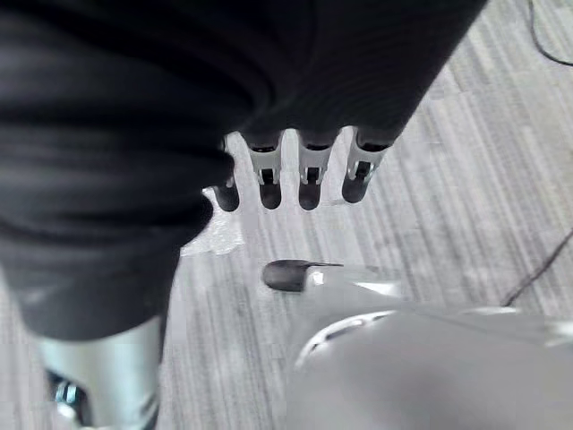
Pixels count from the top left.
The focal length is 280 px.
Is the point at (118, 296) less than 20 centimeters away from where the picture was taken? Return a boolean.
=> True
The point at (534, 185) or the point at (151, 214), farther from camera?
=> The point at (534, 185) lies farther out.
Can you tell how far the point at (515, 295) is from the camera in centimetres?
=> That's 55.3 centimeters.
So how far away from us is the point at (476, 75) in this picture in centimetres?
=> It's about 64.1 centimeters away.
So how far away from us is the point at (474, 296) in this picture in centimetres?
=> About 56.4 centimeters.
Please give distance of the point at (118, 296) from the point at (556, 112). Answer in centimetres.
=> 87.5 centimeters
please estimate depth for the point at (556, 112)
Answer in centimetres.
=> About 59.3 centimeters from the camera.
